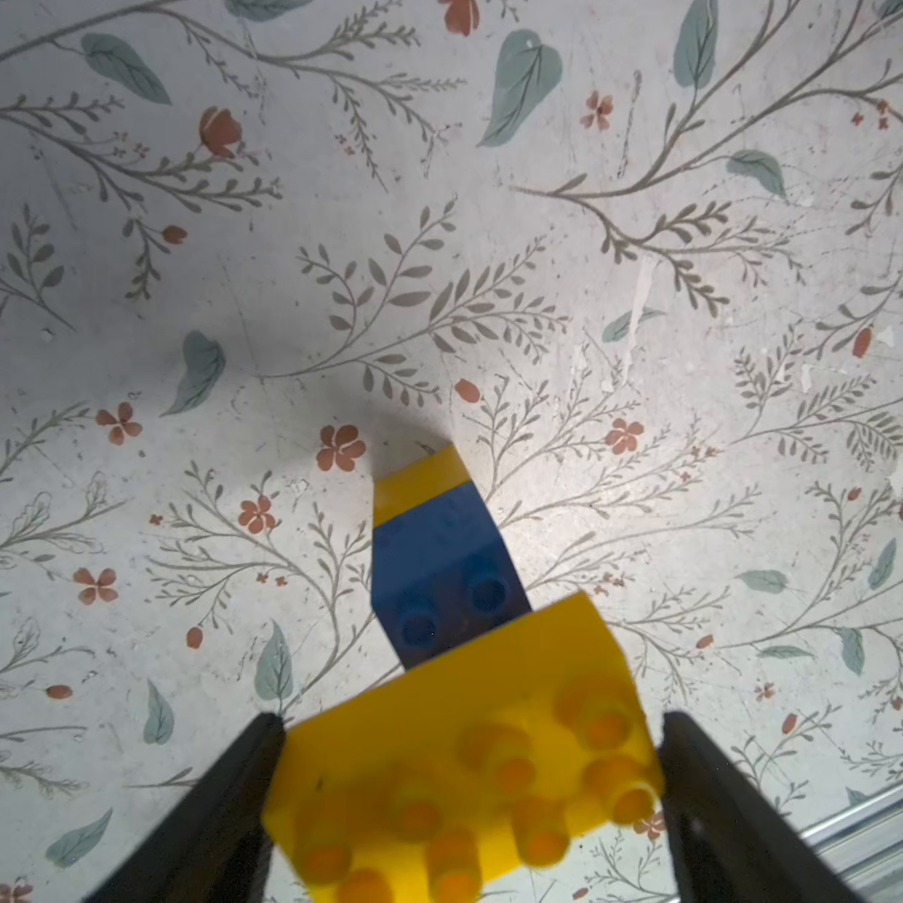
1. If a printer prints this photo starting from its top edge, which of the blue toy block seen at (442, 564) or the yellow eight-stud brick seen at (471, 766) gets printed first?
the blue toy block
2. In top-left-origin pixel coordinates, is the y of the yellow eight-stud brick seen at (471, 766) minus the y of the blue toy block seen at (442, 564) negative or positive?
positive
